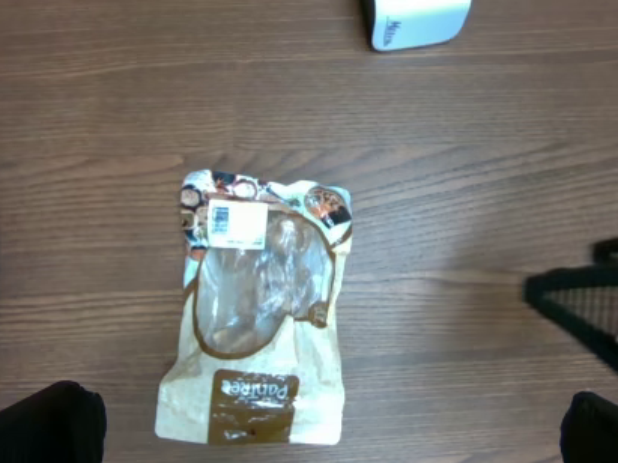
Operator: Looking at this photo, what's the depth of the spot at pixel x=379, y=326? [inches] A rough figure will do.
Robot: Close to 17 in.
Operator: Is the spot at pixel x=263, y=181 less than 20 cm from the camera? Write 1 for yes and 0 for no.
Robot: 0
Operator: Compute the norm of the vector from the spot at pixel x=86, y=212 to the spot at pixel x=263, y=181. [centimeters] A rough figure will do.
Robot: 16 cm or so.
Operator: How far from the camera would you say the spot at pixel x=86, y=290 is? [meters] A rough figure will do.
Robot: The camera is 0.43 m from the spot at pixel x=86, y=290.
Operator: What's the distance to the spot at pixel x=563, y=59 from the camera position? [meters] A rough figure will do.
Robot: Roughly 0.48 m.
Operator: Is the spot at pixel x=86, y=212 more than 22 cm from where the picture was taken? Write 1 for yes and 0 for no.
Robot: 1
